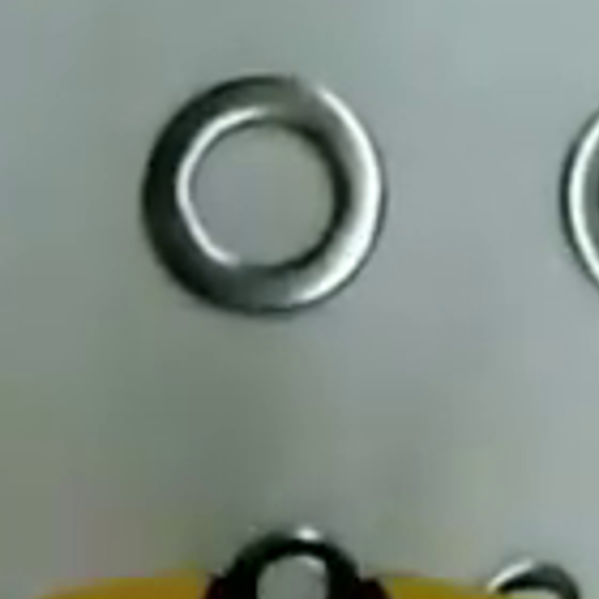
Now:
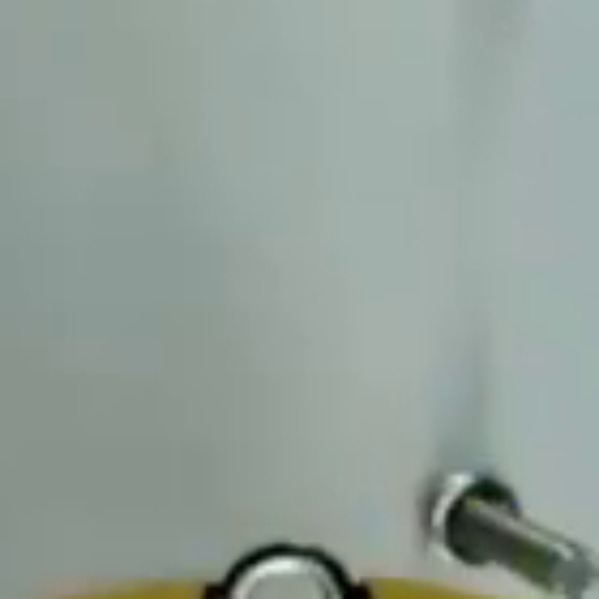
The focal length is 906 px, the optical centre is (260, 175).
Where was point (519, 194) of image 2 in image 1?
out of view
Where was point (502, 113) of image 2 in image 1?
out of view
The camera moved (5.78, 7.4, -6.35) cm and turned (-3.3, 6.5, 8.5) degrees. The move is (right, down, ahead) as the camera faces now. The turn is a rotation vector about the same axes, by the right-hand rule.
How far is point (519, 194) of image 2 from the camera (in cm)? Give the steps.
Match in image 1: out of view, so can't triangulate
Estimated depth ~ 19.5 cm
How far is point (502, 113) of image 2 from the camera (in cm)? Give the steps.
Match in image 1: out of view, so can't triangulate
Estimated depth ~ 19.8 cm
